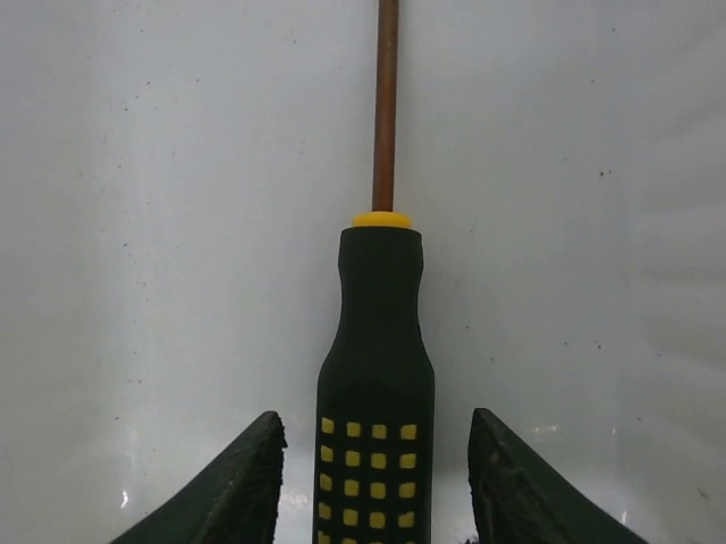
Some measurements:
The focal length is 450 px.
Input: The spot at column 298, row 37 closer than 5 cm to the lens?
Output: No
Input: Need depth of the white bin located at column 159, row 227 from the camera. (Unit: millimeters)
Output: Approx. 121 mm
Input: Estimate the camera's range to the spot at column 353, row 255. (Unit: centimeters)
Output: Approx. 9.3 cm
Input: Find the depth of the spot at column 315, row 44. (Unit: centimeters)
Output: Approx. 11.3 cm
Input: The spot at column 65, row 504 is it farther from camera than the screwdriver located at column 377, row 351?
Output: Yes
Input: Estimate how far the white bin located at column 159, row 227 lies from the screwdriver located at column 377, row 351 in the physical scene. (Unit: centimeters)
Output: Approx. 7.4 cm
